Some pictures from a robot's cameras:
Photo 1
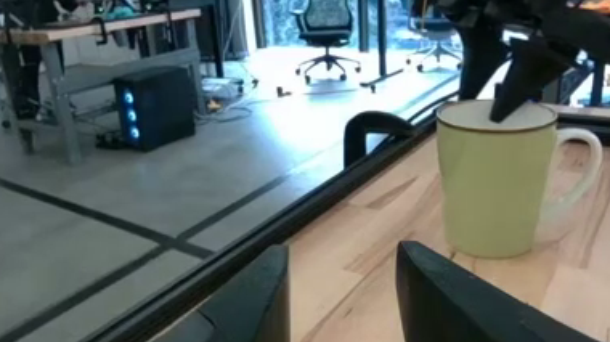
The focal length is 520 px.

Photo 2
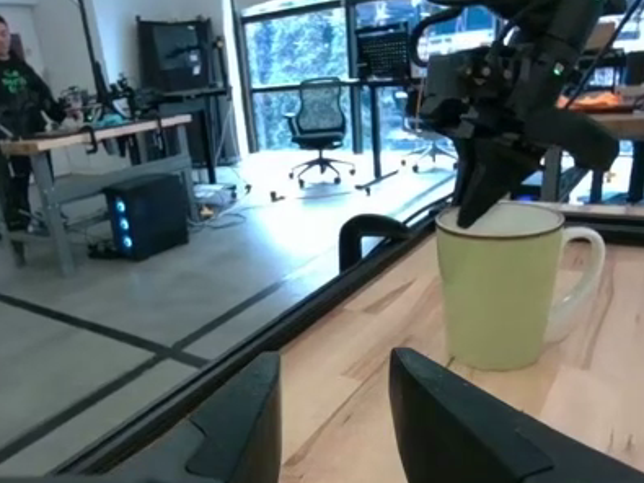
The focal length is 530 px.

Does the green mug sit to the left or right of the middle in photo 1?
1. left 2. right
2
